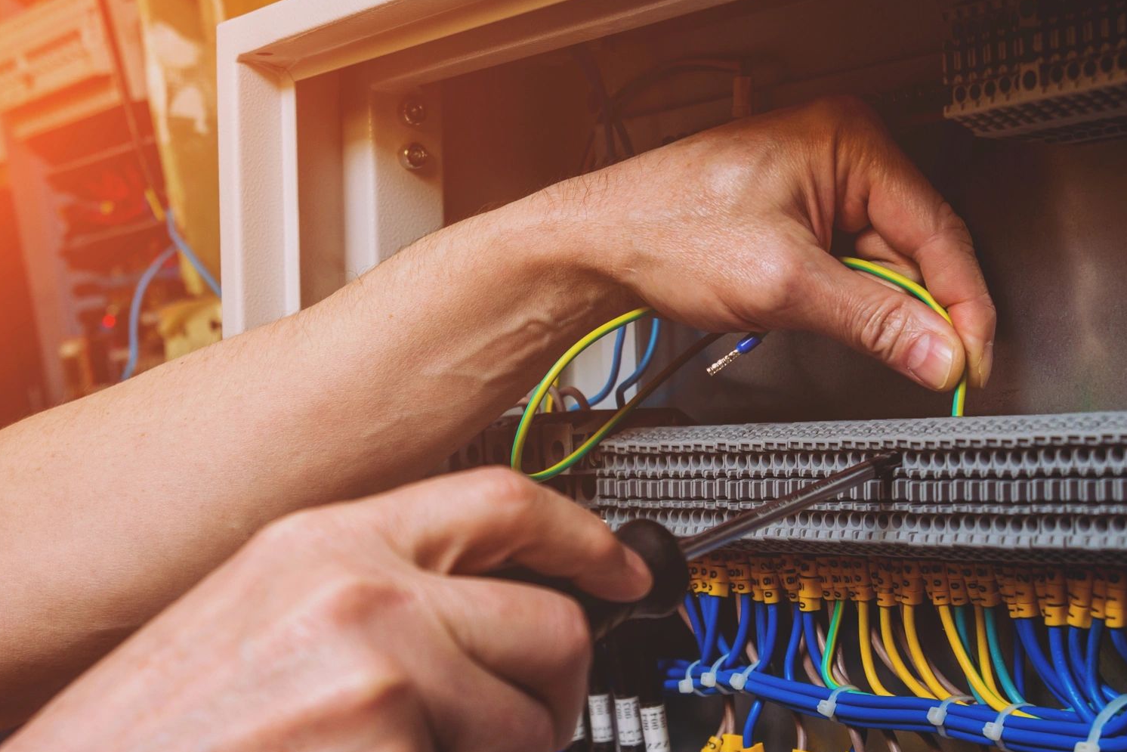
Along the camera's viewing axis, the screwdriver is 0.360 m out.
